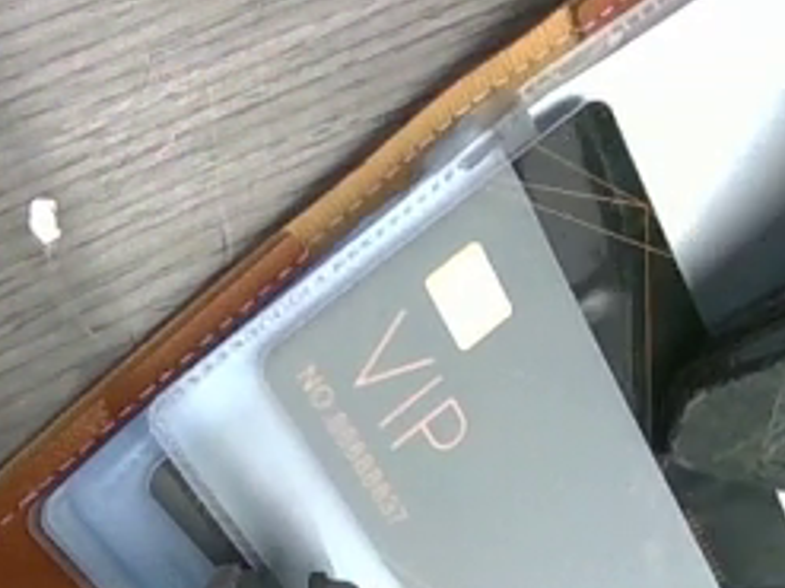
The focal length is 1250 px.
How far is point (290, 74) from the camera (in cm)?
14.1
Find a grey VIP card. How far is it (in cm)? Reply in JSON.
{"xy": [446, 389], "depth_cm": 15.3}
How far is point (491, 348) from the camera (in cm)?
15.4
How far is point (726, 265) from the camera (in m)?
0.167
